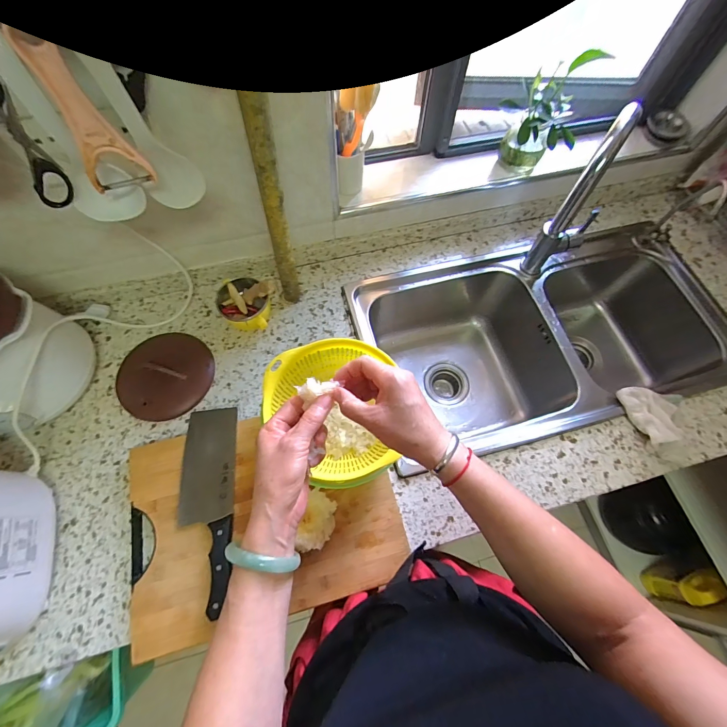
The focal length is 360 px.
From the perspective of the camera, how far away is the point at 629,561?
1.137 meters

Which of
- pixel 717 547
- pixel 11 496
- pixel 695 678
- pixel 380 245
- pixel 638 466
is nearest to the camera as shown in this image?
pixel 695 678

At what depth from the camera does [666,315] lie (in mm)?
811

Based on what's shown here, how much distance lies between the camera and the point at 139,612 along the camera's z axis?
48.8 centimetres

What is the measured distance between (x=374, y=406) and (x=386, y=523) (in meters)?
0.287

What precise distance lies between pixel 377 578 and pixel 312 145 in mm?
657

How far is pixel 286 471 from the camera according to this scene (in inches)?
12.87

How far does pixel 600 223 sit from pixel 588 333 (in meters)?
0.284

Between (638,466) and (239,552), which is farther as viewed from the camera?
(638,466)

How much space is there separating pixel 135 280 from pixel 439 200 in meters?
0.629

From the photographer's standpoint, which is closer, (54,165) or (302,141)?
(54,165)

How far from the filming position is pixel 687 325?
771 millimetres

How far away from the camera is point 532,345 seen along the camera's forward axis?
786 millimetres

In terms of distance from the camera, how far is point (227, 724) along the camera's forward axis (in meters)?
0.259

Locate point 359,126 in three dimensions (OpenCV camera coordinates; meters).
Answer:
(-0.007, -0.377, 0.567)

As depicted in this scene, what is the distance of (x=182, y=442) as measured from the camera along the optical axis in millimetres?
593

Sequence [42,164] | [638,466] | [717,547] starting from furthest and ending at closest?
[717,547] → [638,466] → [42,164]

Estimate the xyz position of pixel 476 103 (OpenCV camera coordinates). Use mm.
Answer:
(213, -488, 670)

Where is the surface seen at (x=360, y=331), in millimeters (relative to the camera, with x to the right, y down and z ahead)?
(-6, -62, 700)

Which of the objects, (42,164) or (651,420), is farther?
(651,420)

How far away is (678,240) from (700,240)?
0.068 metres

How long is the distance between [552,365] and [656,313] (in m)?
0.323

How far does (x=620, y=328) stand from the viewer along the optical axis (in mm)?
912
